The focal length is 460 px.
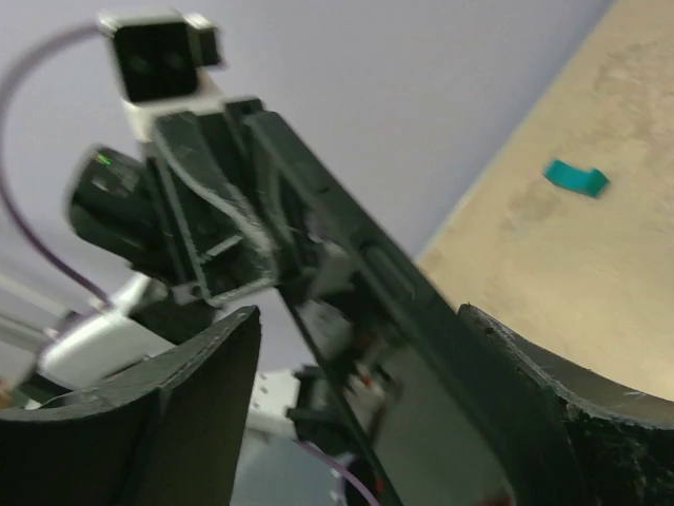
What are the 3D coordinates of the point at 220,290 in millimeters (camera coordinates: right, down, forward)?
(-52, 17, 207)

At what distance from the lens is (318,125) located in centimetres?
70.7

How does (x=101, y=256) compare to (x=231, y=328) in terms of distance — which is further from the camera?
(x=101, y=256)

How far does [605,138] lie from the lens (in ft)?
1.715

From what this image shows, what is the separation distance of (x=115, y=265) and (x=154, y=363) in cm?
77.0

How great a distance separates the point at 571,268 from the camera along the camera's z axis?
1.548ft

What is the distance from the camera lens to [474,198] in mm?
701

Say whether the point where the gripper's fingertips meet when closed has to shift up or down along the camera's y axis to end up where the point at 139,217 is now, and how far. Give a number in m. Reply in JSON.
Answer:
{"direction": "up", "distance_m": 0.051}

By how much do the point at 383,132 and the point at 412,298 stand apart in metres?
0.660

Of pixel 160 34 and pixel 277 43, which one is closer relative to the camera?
pixel 160 34

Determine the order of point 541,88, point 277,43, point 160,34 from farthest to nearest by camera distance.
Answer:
point 541,88 → point 277,43 → point 160,34

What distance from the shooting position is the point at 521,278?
530 millimetres

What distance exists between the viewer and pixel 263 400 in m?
0.506

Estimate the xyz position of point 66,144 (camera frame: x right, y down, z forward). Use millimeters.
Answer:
(-410, -164, 713)

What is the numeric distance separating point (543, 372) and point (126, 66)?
25.4cm

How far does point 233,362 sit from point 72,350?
0.402 m

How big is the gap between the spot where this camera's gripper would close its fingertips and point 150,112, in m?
0.188

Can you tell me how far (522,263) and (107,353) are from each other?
456 mm

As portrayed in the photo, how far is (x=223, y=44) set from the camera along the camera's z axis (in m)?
0.656

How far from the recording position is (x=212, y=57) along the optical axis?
0.891 ft

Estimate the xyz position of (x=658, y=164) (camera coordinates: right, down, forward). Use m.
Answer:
(0.324, -0.088, 0.440)

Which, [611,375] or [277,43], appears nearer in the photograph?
[611,375]

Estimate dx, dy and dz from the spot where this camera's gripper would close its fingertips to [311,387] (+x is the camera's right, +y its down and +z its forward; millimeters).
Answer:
(-34, 122, 362)

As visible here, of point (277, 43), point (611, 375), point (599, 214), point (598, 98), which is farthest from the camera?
point (277, 43)

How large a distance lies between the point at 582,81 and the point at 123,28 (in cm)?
59.8

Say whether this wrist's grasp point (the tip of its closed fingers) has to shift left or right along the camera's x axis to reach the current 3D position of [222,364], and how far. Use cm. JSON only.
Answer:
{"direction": "left", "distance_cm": 3.3}

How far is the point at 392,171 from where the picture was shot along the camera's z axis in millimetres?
745
